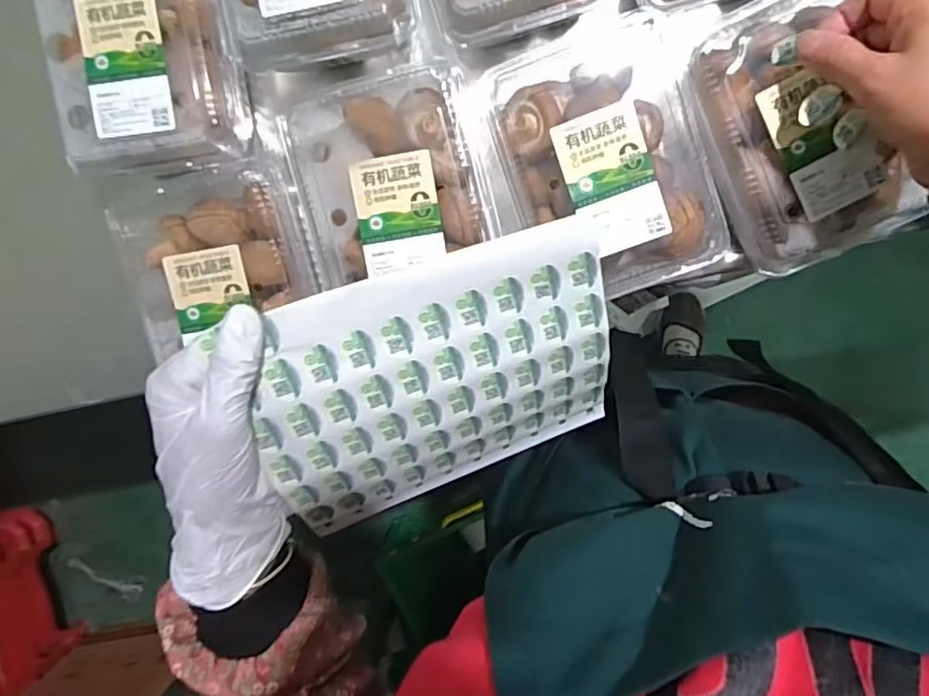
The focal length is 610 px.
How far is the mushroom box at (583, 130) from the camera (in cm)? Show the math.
Endpoints: (545, 43), (634, 292)
True size ≈ 18.3 cm
Apparent size = sqrt((634 - 545)^2 + (292 - 43)^2) = 264 px
Depth = focal length * true size / apparent size = 610 * 18.3 / 264 = 42.3 cm
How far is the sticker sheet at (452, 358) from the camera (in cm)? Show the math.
Endpoints: (255, 437), (607, 319)
True size ≈ 21.7 cm
Apparent size = sqrt((607 - 255)^2 + (437 - 319)^2) = 371 px
Depth = focal length * true size / apparent size = 610 * 21.7 / 371 = 35.7 cm
